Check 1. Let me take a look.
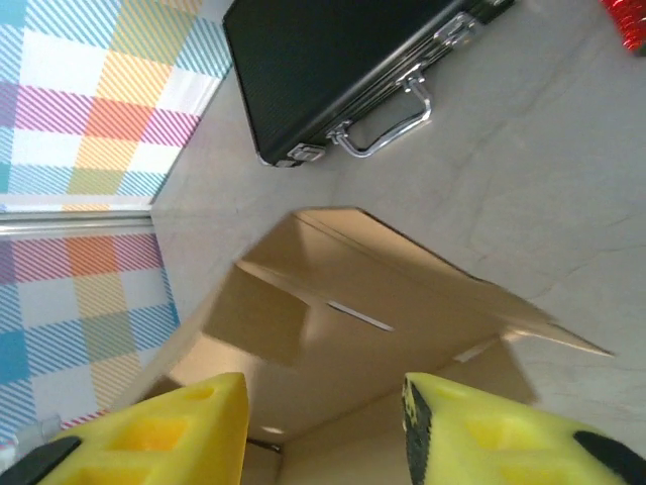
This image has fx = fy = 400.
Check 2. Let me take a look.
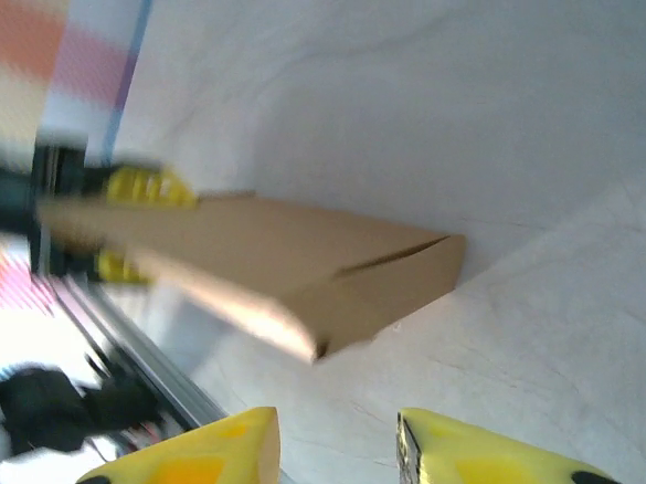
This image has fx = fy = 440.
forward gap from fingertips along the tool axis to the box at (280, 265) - 11.2 cm
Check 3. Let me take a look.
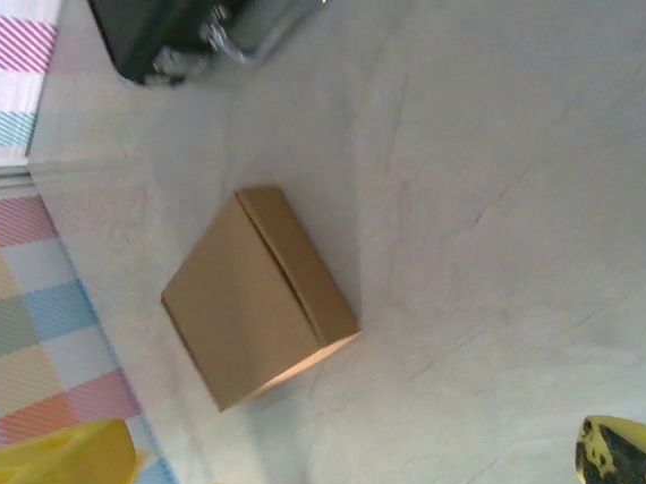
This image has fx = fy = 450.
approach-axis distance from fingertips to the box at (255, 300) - 25.0 cm
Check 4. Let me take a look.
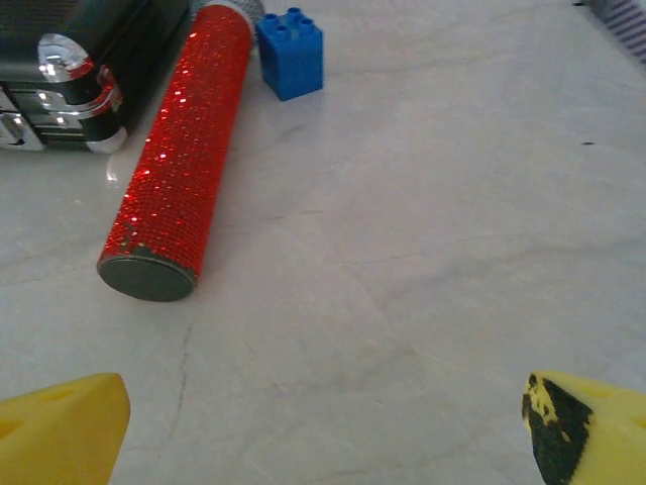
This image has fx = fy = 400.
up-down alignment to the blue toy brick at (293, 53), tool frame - up by 7.0 cm
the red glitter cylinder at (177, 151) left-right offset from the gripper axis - left by 6.5 cm
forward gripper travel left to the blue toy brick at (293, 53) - 19.5 cm
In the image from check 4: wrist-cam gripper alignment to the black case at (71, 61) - left by 11.6 cm / up by 6.8 cm
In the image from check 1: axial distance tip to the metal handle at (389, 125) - 34.0 cm
